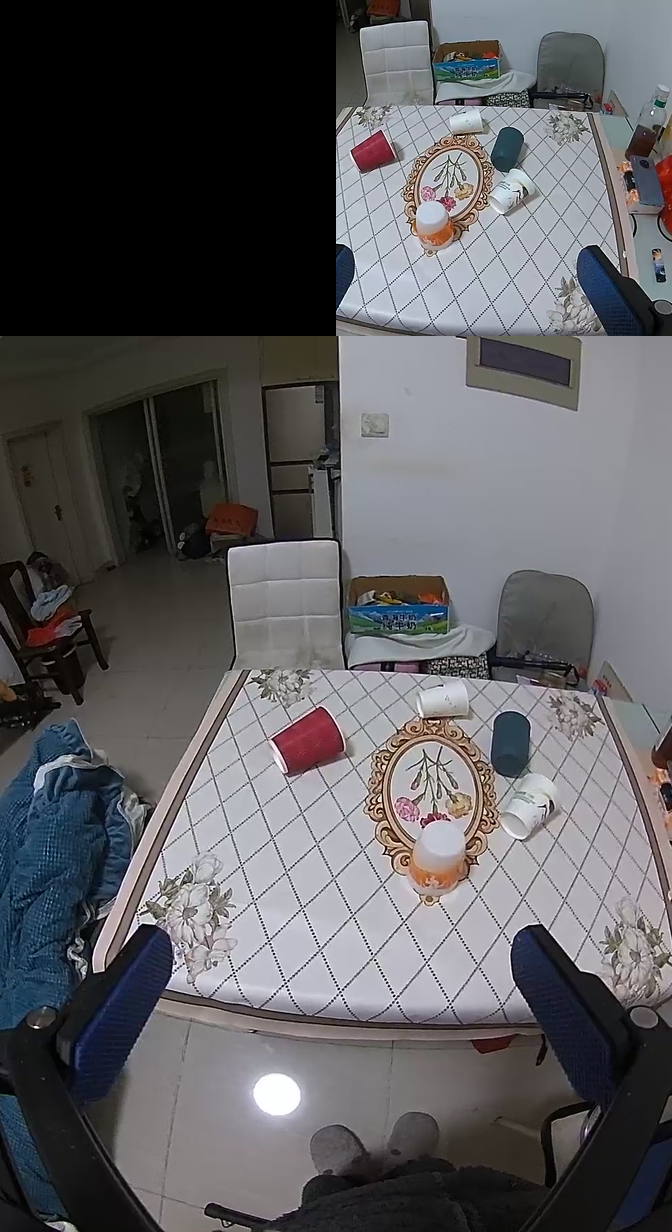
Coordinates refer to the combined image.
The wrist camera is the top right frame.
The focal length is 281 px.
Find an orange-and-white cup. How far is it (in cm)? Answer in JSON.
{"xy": [434, 224], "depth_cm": 51.2}
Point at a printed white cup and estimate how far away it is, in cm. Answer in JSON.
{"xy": [510, 190], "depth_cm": 59.4}
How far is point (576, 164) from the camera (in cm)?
72.2
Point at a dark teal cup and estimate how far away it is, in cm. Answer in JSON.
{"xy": [507, 143], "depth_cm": 70.0}
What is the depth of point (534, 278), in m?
0.509
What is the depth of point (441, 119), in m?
0.881
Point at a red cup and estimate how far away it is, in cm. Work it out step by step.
Location: (372, 150)
Edges: (366, 139), (382, 167)
Span in the image = √((382 - 366)² + (167 - 139)²) = 32 px
Real span ≈ 8.6 cm
Depth = focal length · real span / span in the image = 281 · 8.6 / 32 = 75.5 cm
